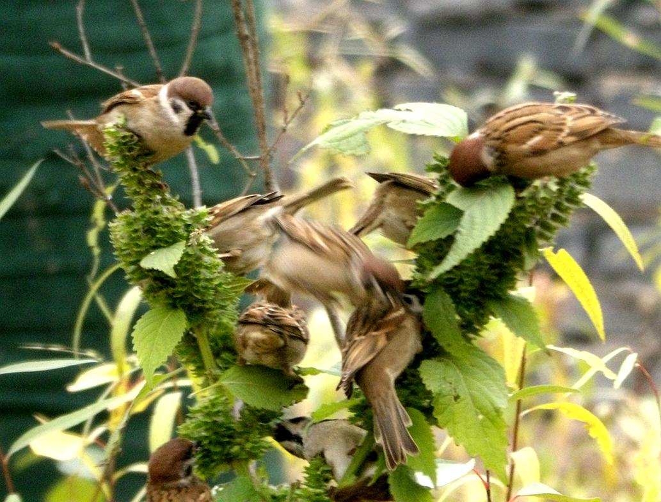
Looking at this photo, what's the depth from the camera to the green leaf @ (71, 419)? 1068mm
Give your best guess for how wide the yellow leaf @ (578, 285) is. 14mm
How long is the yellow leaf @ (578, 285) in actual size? 75mm
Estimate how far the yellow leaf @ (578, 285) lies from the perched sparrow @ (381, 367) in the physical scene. 204mm
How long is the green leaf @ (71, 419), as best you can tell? 104mm
